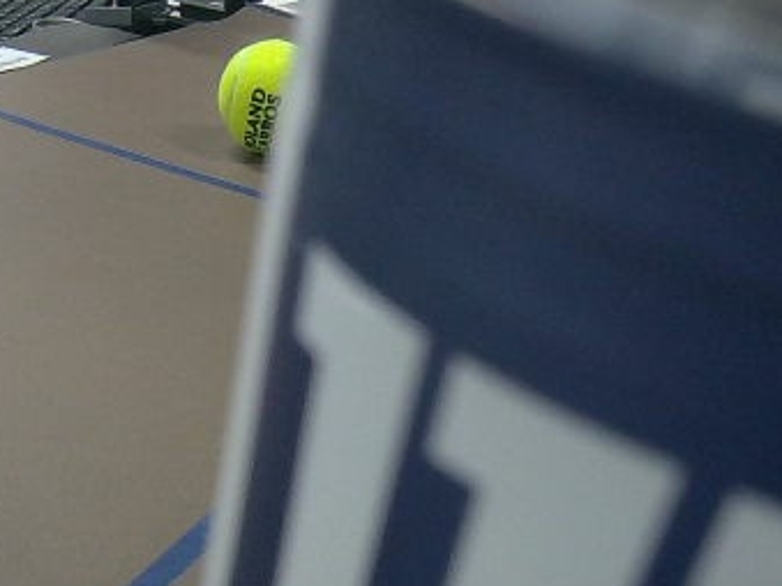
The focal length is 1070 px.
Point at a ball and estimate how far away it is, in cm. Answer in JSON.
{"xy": [257, 72], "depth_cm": 63.5}
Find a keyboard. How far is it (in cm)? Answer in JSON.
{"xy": [12, 8], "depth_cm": 125.2}
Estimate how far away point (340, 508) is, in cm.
11.0
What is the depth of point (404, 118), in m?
0.104
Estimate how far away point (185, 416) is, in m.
0.403
